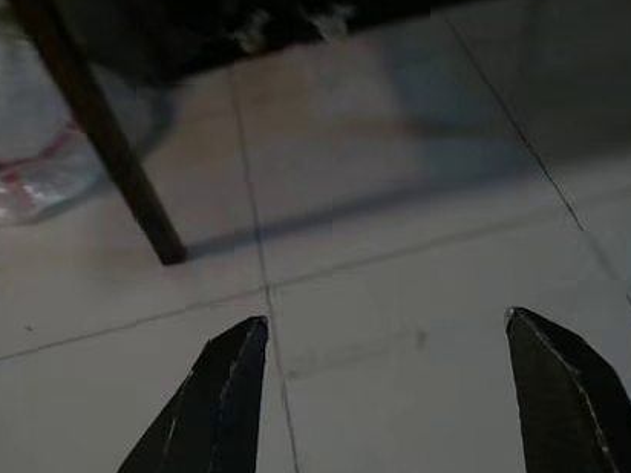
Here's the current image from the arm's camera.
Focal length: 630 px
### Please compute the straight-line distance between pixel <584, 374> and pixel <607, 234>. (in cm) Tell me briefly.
Approximately 103.3 cm.

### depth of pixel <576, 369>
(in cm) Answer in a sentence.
The camera is 8.6 cm from pixel <576, 369>.

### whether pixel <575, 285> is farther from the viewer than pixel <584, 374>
yes

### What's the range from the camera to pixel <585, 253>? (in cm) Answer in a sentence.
Pixel <585, 253> sits about 100.2 cm away.

